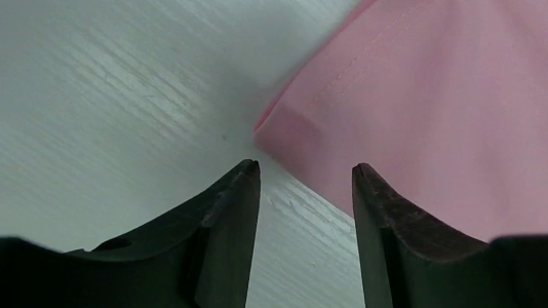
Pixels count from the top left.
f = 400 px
With respect to the fingers, the cloth @ (484, 78) is located on the right.
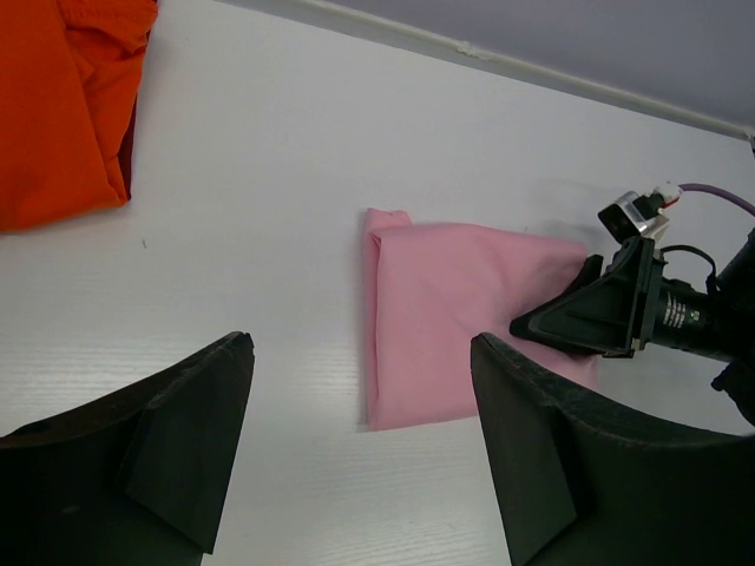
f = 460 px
With respect to the fingers, the pink cloth @ (446, 283) is located on the right.
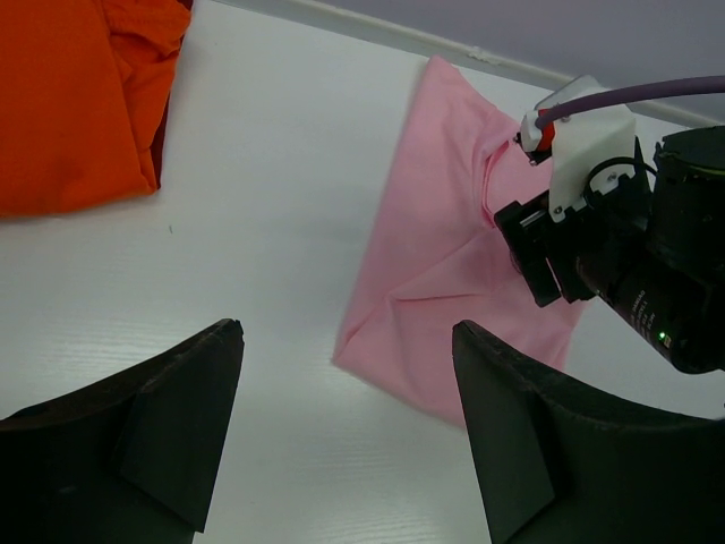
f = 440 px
With respect to the fingers, the pink cloth @ (436, 269) is located on the right.
